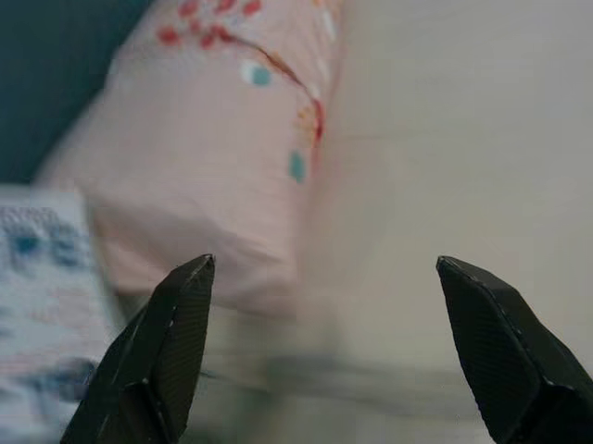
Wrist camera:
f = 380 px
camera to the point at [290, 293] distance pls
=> roughly 0.343 m
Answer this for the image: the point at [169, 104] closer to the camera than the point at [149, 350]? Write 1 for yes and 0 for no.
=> 0
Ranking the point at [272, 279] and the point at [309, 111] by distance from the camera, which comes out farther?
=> the point at [309, 111]
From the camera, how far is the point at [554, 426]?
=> roughly 0.067 m
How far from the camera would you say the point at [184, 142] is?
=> roughly 0.397 m
